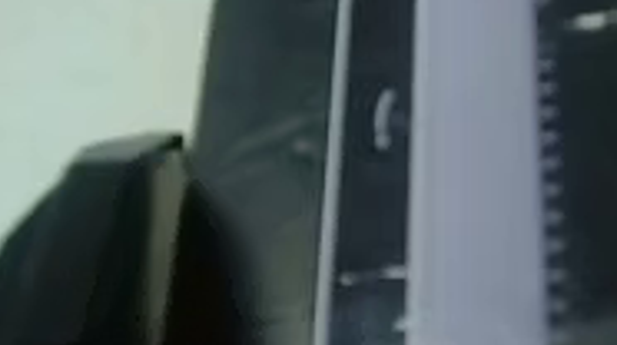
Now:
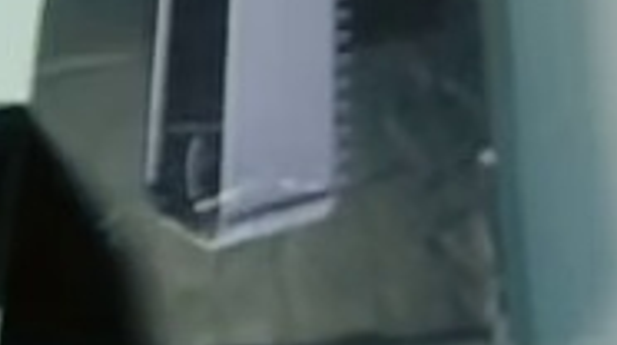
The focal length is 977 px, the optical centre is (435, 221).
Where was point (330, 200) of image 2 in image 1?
out of view
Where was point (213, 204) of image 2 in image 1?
out of view
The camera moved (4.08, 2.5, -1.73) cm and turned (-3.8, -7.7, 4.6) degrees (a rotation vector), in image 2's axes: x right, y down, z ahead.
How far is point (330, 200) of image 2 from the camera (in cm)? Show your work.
Match in image 1: out of view, so can't triangulate
Depth ~ 9.6 cm
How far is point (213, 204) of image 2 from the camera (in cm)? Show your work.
Match in image 1: out of view, so can't triangulate
Depth ~ 9.8 cm
